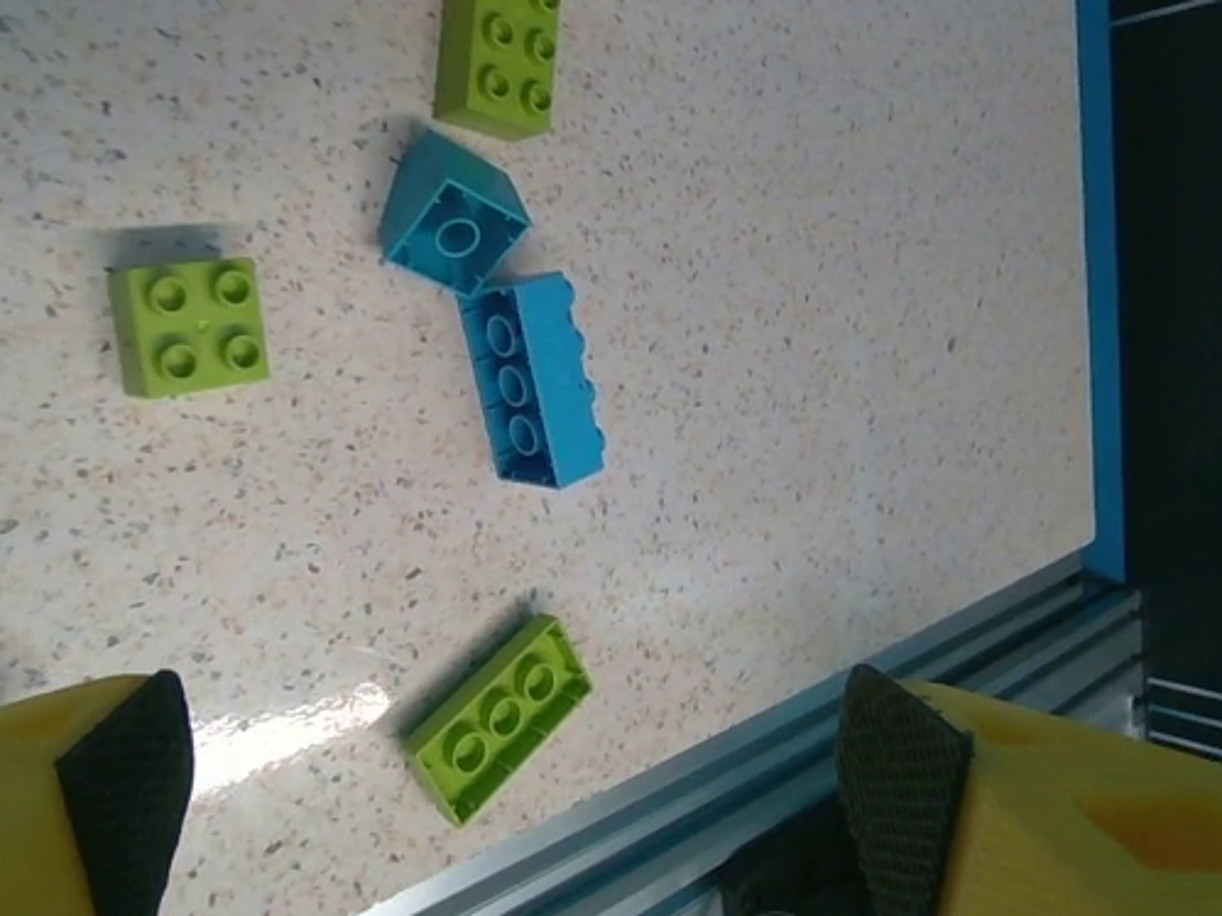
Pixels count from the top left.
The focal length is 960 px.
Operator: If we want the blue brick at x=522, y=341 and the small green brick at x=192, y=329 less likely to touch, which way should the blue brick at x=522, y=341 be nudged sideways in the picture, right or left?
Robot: right
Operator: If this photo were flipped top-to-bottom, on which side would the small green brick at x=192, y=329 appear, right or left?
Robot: left
